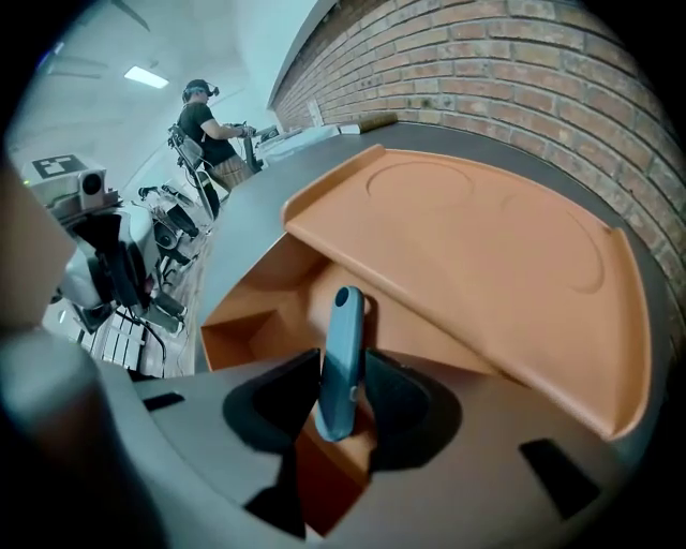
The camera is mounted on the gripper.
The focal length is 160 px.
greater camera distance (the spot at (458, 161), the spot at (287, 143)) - The spot at (287, 143)
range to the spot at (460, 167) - 3.9 inches
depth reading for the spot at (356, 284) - 5.5 inches
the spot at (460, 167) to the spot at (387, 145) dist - 14.6 inches
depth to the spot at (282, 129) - 92.4 inches
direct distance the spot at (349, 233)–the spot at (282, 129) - 145.0 inches
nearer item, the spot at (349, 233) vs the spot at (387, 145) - The spot at (349, 233)
